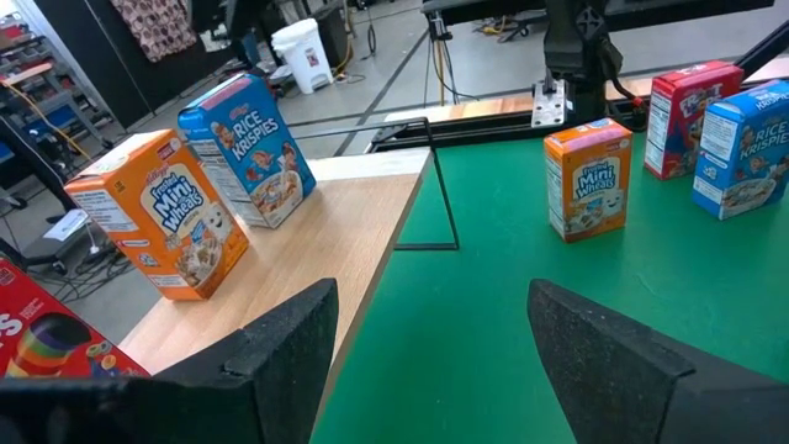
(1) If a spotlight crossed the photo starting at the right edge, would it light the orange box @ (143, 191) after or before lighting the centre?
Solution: After
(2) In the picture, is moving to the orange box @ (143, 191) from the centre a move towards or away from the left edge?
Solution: Towards
